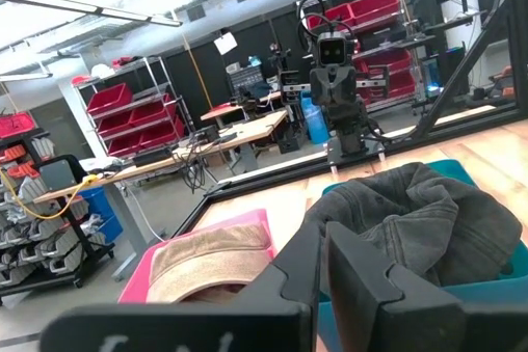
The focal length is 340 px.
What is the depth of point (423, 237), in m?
0.257
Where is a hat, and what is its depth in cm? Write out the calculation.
Position in the image: (219, 256)
Endpoints: (150, 277), (270, 246)
Size in the image = √((270 - 150)² + (277 - 246)²) = 124 px
Real size ≈ 14.9 cm
Depth = focal length · real size / size in the image = 340 · 14.9 / 124 = 40.9 cm
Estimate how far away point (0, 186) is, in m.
2.550
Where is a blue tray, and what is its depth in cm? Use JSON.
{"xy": [515, 288], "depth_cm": 23.6}
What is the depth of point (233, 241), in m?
0.411
